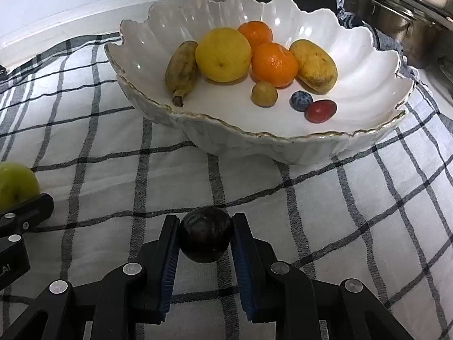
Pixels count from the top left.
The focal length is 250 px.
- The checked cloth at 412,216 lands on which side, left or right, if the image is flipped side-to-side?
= left
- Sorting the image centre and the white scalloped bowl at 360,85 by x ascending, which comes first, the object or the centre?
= the centre
